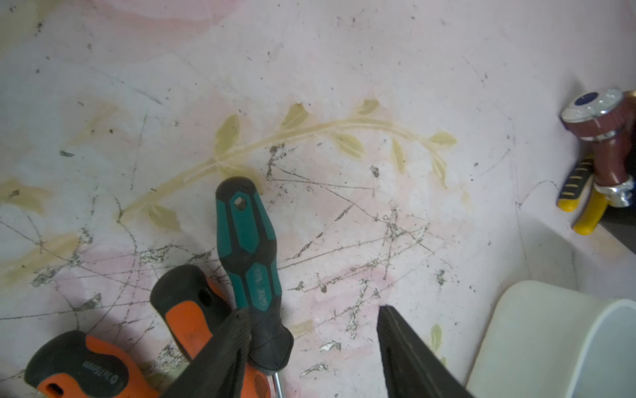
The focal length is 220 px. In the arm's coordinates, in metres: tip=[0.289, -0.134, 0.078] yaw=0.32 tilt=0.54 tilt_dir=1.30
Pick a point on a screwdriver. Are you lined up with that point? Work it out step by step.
Screwdriver: at (246, 236)
Going straight down, the gripper lands at: (284, 268)
Offset right in the picture: about -0.026 m
Offset up in the picture: about 0.029 m
Picture right, in the arm's axes = (cos(yaw), sin(yaw)) = (cos(0.32), sin(0.32)) = (0.949, 0.315)
Picture up, in the arm's axes = (-sin(yaw), cos(yaw)) = (-0.315, 0.949)
Move = offset right * picture right + offset up * picture up = -0.026 * (0.949, 0.315) + 0.029 * (-0.315, 0.949) = (-0.034, 0.019) m
New position = tip + move = (0.289, -0.134) + (-0.034, 0.019) = (0.255, -0.115) m
Distance to move = sqrt((-0.034)^2 + 0.019^2) = 0.039 m
Lined up (within 0.02 m)? 0.039 >= 0.02, so no
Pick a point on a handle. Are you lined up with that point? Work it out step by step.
Handle: at (78, 366)
Going straight down, the gripper lands at: (284, 268)
Offset right in the picture: about -0.105 m
Offset up in the picture: about -0.026 m
Picture right, in the arm's axes = (cos(yaw), sin(yaw)) = (cos(0.32), sin(0.32)) = (0.949, 0.315)
Picture up, in the arm's axes = (-sin(yaw), cos(yaw)) = (-0.315, 0.949)
Move = offset right * picture right + offset up * picture up = -0.105 * (0.949, 0.315) + (-0.026) * (-0.315, 0.949) = (-0.091, -0.058) m
New position = tip + move = (0.289, -0.134) + (-0.091, -0.058) = (0.198, -0.192) m
Distance to move = sqrt((-0.091)^2 + (-0.058)^2) = 0.108 m
Lined up (within 0.02 m)? 0.108 >= 0.02, so no
